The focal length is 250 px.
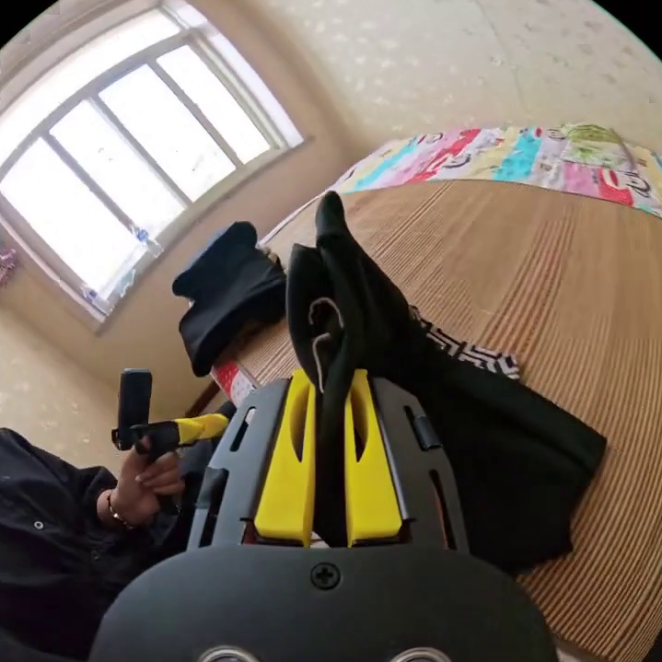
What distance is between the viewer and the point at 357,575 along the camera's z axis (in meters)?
0.036

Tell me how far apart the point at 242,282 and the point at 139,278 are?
4.585ft

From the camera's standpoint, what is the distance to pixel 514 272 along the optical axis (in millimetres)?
447

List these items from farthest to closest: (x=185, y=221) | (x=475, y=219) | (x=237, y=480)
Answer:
1. (x=185, y=221)
2. (x=475, y=219)
3. (x=237, y=480)

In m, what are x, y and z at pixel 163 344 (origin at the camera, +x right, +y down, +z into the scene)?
(-1.289, 0.060, 1.728)

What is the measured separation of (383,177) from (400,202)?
464 mm

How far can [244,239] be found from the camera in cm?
89.4

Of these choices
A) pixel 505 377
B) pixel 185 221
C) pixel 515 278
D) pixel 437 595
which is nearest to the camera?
pixel 437 595

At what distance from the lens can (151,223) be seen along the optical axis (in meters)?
1.626

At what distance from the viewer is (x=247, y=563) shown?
3.7 centimetres

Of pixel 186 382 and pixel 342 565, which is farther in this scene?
pixel 186 382

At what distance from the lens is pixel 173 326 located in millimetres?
1743

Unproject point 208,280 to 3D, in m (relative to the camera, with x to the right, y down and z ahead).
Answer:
(-0.435, -0.195, 0.861)

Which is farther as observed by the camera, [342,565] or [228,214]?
[228,214]

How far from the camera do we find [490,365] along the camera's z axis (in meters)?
0.345

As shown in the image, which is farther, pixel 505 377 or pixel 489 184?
pixel 489 184

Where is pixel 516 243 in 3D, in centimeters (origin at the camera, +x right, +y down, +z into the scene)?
(42.4, -22.0, 49.4)

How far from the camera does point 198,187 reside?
69.65 inches

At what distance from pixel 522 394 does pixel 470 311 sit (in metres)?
0.200

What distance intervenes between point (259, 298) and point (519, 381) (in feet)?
2.082

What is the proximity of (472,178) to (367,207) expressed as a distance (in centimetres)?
42.7

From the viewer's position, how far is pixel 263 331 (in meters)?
0.729

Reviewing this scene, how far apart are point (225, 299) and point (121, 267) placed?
5.113ft
